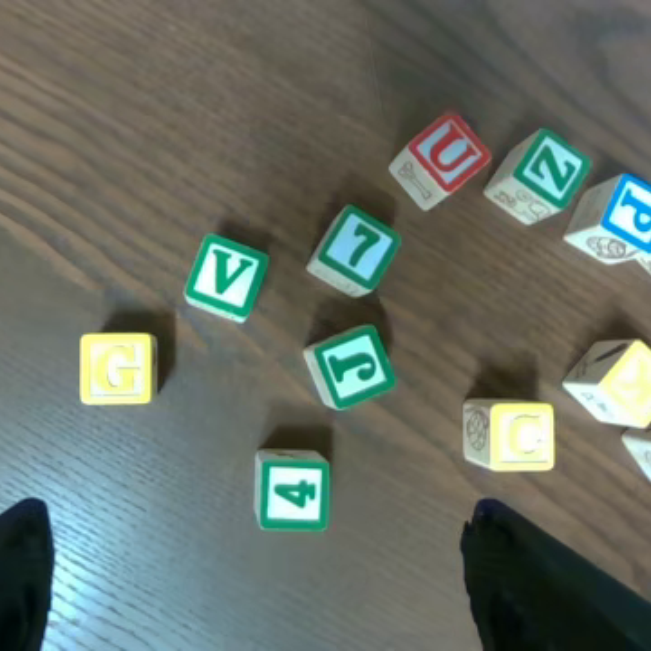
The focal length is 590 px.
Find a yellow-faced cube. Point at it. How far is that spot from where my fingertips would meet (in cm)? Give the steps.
Where the fingertips would meet: pixel (247, 534), depth ≈ 9.5 cm
Yellow-faced cube: pixel (118, 353), depth ≈ 25.3 cm
Ahead = object depth − fingertip depth = 25.3 − 9.5 = 15.8 cm
Right of the fingertips ≈ -5.7 cm
Down from the fingertips ≈ -2.2 cm
Distance = √(ahead² + right² + down²) = √(15.8² + (-5.7)² + (-2.2)²) = 16.9 cm
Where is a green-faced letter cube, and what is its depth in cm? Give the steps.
Pixel: (348, 360)
Edges: (315, 382), (386, 354)
Apparent span = √((386 − 315)² + (382 − 354)²) = 76 px
True span ≈ 3.4 cm
Distance from the camera = focal length × true span ÷ apparent span = 590 × 3.4 ÷ 76 = 26.4 cm
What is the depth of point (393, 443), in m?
0.29
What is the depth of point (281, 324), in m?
0.29
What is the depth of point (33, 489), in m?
0.28
